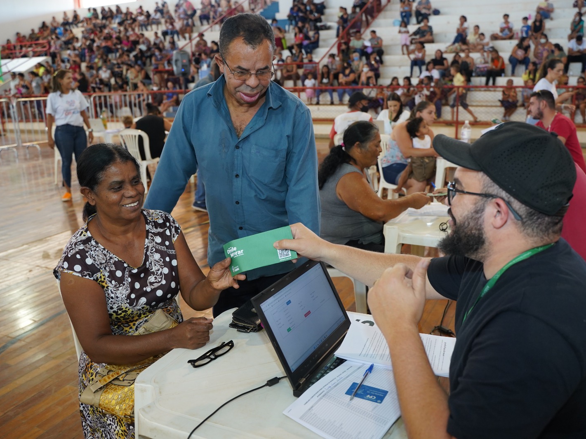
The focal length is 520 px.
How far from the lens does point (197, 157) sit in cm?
218

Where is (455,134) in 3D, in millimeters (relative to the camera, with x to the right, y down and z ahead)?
(3235, -1700, 10299)

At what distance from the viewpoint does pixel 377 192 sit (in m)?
5.62

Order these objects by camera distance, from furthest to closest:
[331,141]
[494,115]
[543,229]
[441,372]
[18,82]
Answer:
[18,82] → [494,115] → [331,141] → [441,372] → [543,229]

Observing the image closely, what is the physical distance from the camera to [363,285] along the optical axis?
300 centimetres

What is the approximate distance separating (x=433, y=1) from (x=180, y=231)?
47.4 feet

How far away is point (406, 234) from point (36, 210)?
537 centimetres

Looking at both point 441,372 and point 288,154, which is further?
point 288,154

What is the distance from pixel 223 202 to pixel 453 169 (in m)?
5.46

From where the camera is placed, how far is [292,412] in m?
1.32

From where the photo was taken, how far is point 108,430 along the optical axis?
1849 mm

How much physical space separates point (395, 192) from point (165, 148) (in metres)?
3.99

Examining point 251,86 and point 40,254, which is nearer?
point 251,86

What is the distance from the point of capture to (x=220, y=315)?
1.92 metres

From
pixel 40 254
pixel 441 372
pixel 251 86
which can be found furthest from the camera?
pixel 40 254

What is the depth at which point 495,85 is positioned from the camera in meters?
10.7

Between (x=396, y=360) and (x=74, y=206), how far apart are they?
6.41 m

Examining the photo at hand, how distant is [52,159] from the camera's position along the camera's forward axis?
34.8 ft

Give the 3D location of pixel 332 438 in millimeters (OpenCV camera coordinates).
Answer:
(93, 519, 1225)

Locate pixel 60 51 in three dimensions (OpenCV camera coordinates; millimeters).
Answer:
(-9297, -6749, 20898)

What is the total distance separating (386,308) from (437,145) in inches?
17.0

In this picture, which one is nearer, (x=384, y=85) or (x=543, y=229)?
(x=543, y=229)

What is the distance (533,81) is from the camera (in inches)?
417
